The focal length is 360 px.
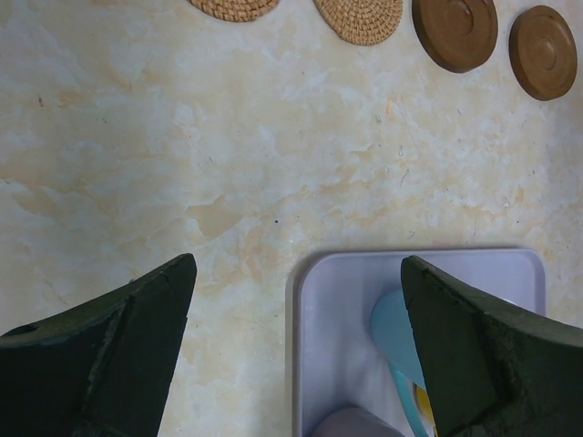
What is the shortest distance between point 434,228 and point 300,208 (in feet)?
0.49

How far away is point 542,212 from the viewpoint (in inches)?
16.65

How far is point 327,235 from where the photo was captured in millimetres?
309

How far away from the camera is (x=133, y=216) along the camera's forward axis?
0.817 ft

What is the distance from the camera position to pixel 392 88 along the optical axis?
0.34m

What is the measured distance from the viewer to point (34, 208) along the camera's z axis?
0.742 feet

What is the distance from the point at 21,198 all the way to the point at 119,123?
7.8 cm

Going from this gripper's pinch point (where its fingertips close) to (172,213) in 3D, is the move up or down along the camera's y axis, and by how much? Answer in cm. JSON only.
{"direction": "up", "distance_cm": 2.3}

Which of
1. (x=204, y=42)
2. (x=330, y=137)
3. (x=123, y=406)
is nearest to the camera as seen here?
(x=123, y=406)

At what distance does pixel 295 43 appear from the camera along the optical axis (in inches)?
11.85

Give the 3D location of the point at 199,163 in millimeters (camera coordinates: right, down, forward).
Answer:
(-72, -42, 268)

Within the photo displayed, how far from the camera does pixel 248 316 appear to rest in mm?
280

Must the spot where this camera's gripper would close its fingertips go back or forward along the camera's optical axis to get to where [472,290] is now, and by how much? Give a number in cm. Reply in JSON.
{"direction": "back", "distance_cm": 4.7}

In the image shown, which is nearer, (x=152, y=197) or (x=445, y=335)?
(x=445, y=335)

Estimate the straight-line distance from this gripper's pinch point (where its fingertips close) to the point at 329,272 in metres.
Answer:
0.16

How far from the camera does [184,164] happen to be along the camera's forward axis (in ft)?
0.86

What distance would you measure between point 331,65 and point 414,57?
0.10 metres

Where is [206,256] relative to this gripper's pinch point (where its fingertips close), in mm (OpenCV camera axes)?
(-69, 9, 119)

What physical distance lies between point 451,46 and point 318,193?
0.21 m

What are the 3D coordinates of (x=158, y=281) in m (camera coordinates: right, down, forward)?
(-0.044, 0.020, 0.114)

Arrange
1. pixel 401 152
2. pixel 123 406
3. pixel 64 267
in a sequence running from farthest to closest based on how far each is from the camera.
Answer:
pixel 401 152, pixel 64 267, pixel 123 406

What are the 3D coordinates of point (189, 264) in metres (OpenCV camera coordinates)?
(-0.044, 0.019, 0.146)

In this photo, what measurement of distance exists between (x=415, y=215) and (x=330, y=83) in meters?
0.15

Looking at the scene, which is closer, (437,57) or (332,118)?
(332,118)

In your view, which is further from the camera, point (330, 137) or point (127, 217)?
point (330, 137)

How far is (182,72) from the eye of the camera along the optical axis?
0.868ft

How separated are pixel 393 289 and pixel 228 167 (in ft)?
0.61
